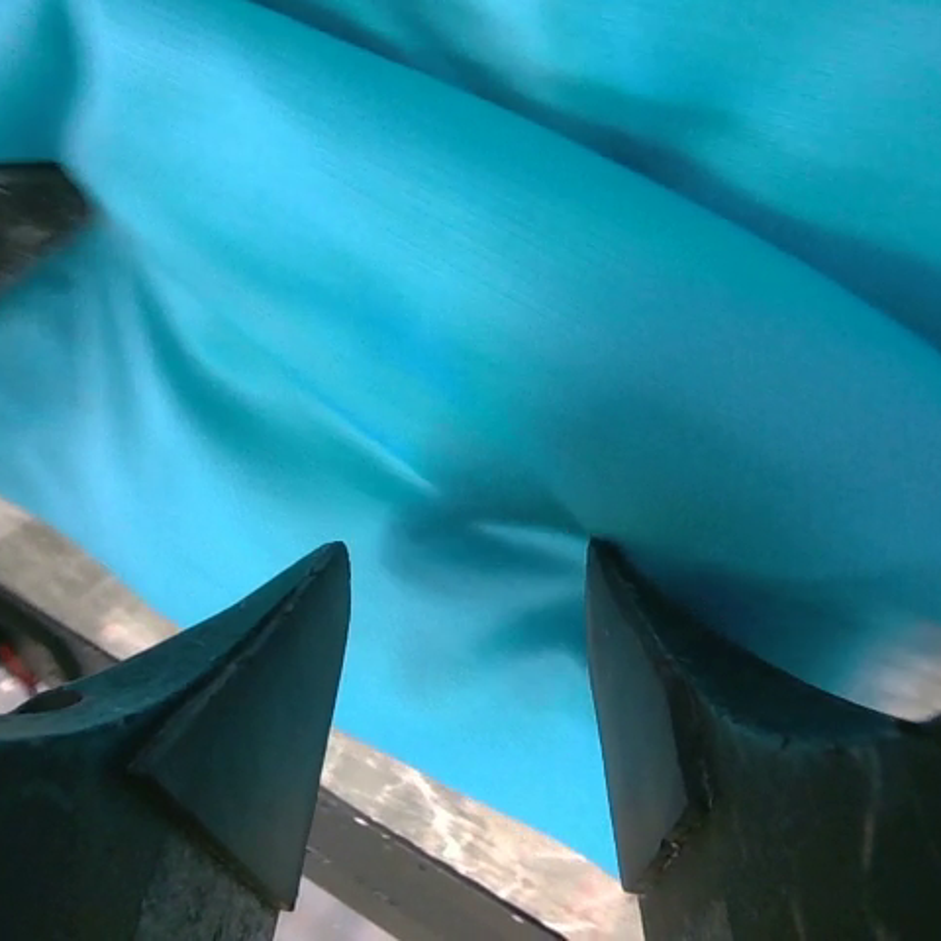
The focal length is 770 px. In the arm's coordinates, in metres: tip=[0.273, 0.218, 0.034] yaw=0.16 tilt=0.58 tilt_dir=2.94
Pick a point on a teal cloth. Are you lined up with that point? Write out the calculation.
Teal cloth: at (457, 289)
Spot straight below the gripper: (468, 557)
Error right in the image ≈ 0.001 m
Error up in the image ≈ 0.058 m
Image right, in the arm's axes = (cos(yaw), sin(yaw)) = (cos(0.16), sin(0.16)) = (0.987, 0.159)
Image up, in the arm's axes = (-sin(yaw), cos(yaw)) = (-0.159, 0.987)
Move = error right × image right + error up × image up = 0.001 × (0.987, 0.159) + 0.058 × (-0.159, 0.987) = (-0.008, 0.057) m
New position = tip + move = (0.273, 0.218) + (-0.008, 0.057) = (0.265, 0.275) m
Length of the move = √((-0.008)² + 0.057²) = 0.058 m
Lined up (within 0.02 m)? 0.058 ≥ 0.02, so no
